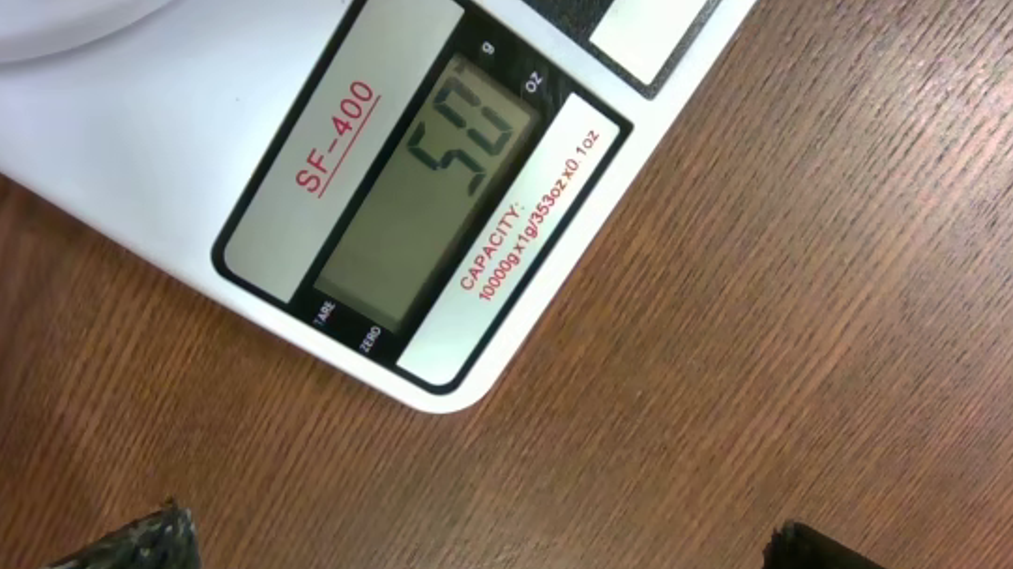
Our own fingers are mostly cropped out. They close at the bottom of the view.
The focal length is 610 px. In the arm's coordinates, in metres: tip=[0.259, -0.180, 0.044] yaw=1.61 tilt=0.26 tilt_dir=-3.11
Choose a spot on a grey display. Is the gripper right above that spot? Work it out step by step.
Grey display: at (425, 186)
Going straight down, the gripper lands at: (488, 429)
Error right in the image ≈ -0.013 m
Error up in the image ≈ 0.057 m
Image right, in the arm's axes = (cos(yaw), sin(yaw)) = (cos(1.61), sin(1.61)) = (-0.039, 0.999)
Image up, in the arm's axes = (-sin(yaw), cos(yaw)) = (-0.999, -0.039)
Move = error right * image right + error up * image up = -0.013 * (-0.039, 0.999) + 0.057 * (-0.999, -0.039) = (-0.056, -0.015) m
New position = tip + move = (0.259, -0.180) + (-0.056, -0.015) = (0.203, -0.195) m
Distance to move = sqrt((-0.056)^2 + (-0.015)^2) = 0.058 m
Lined up (within 0.02 m)? 0.058 >= 0.02, so no
